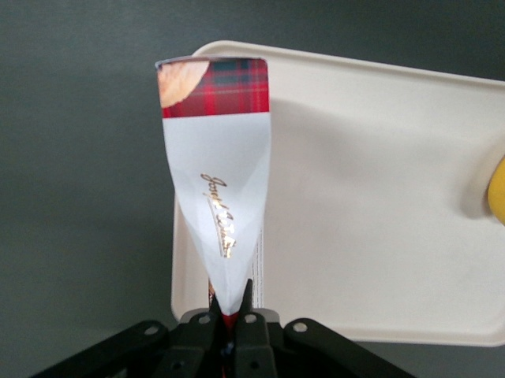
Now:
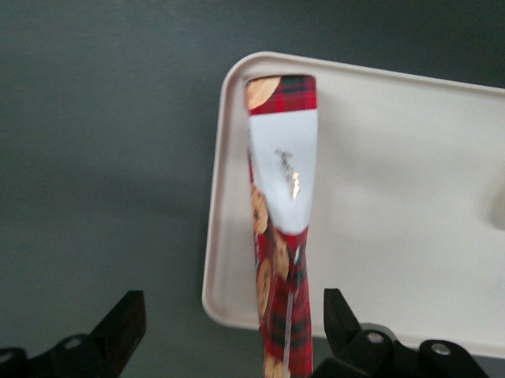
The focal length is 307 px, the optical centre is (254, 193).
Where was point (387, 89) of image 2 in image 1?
[353, 79]
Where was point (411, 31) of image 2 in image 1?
[374, 19]
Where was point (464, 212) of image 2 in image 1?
[434, 202]
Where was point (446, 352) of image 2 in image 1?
on the gripper
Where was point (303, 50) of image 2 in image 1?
[264, 38]
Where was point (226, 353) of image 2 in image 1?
hidden
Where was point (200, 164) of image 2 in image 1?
[161, 162]
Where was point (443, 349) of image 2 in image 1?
on the gripper
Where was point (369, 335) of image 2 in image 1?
on the gripper
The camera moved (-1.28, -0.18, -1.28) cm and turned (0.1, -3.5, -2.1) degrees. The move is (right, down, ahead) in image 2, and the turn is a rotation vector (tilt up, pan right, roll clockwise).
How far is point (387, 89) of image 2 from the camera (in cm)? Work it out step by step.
In image 1: (353, 79)
Lens distortion: small
With the camera's turn undone = (353, 79) rotated by (-0.1, 3.5, 2.1) degrees = (378, 81)
Disparity in x = 378 − 387 = -9 px, too small to triangulate
Estimated depth ≈ 25.4 cm
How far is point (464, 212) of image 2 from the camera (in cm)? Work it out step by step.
In image 1: (434, 202)
Lens distortion: small
With the camera's turn undone = (434, 202) rotated by (-0.1, 3.5, 2.1) degrees = (460, 210)
Disparity in x = 460 − 464 = -4 px, too small to triangulate
Estimated depth ≈ 28.9 cm
